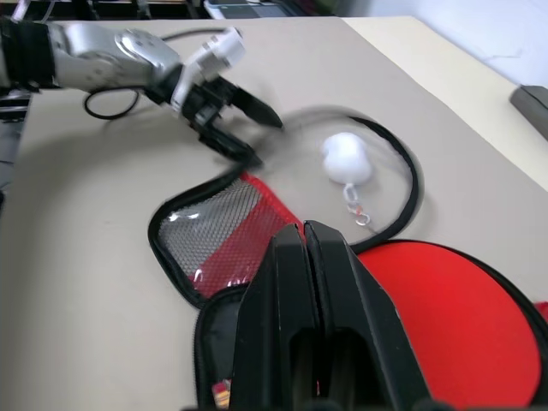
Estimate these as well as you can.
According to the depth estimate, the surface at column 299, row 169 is 383 millimetres from the camera.
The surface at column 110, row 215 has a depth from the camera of 319 millimetres.
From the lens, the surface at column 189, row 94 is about 356 millimetres away.
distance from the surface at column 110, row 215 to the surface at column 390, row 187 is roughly 296 millimetres
